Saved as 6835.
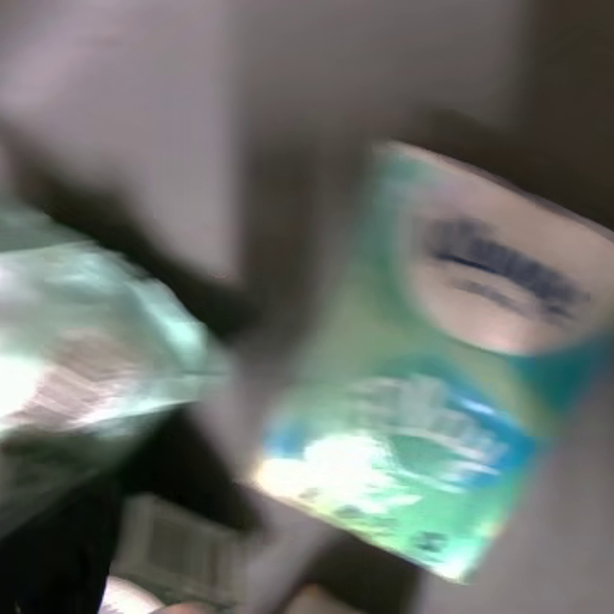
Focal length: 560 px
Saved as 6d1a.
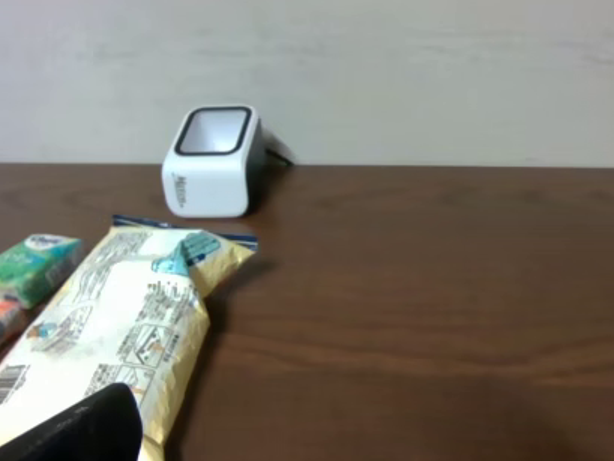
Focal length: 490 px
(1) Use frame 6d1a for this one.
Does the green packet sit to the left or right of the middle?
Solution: left
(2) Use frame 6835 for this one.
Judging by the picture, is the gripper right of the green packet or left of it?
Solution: left
